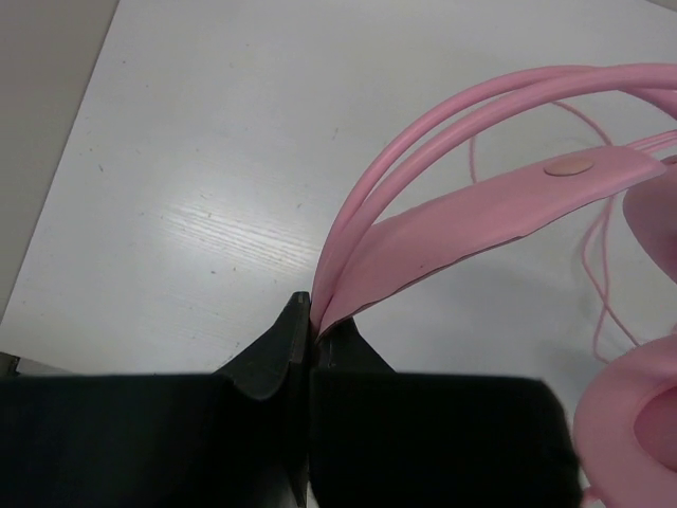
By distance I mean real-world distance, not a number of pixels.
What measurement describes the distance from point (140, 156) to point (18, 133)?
0.119m

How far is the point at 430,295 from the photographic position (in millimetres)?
528

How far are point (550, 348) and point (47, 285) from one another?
2.069 ft

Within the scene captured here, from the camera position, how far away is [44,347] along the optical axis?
19.05 inches

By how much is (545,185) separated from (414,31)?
51.6cm

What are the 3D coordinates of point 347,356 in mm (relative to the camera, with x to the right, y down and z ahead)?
(2, 21, 88)

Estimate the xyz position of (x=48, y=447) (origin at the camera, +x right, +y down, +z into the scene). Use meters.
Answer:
(-0.022, 0.014, 0.031)

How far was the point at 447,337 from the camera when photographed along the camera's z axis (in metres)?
0.528

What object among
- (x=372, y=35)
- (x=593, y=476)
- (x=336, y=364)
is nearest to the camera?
(x=336, y=364)

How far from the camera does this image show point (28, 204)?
466mm

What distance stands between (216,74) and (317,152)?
16.0 centimetres

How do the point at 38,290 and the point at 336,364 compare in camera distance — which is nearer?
the point at 336,364

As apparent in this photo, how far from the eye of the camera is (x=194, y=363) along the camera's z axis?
0.499 meters

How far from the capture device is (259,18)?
0.525m

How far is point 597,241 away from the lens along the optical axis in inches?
21.76

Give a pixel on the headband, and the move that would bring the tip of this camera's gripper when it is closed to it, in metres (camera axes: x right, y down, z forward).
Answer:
(476, 217), offset (0.043, -0.028, -0.038)

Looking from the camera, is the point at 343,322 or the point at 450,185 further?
the point at 450,185

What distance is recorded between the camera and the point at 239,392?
4.1 cm
